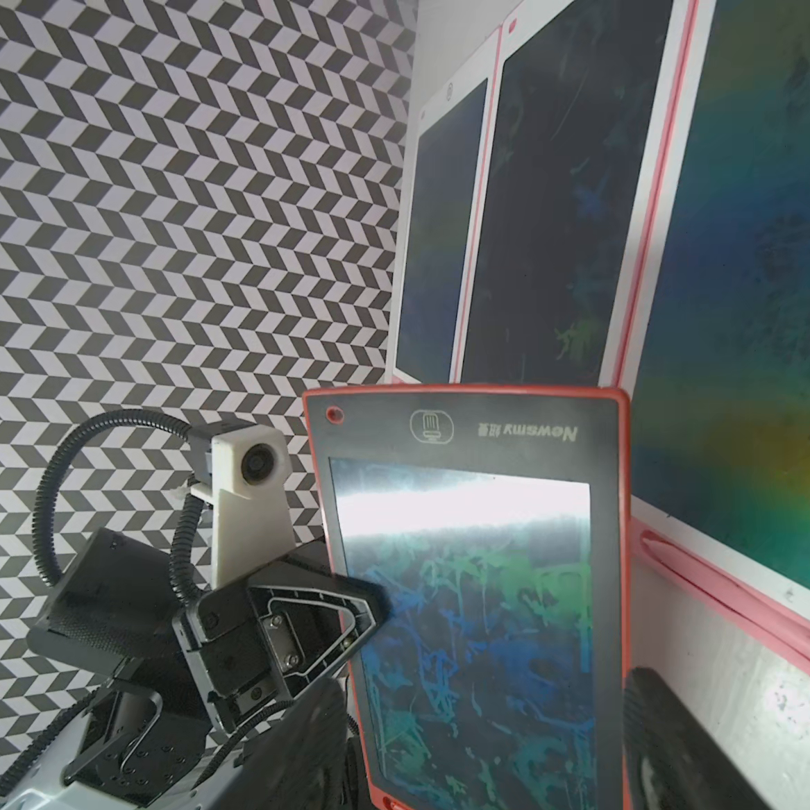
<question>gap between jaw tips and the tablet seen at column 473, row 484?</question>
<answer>9.1 cm</answer>
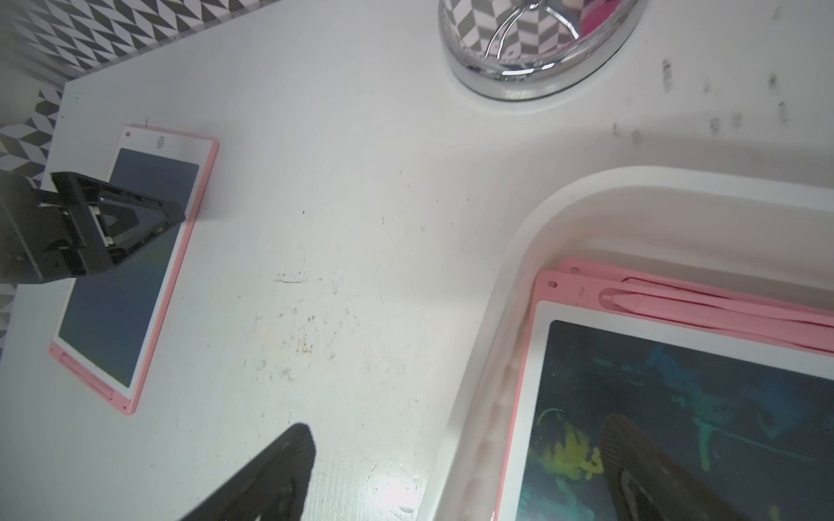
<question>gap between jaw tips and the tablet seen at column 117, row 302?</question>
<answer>42.4 cm</answer>
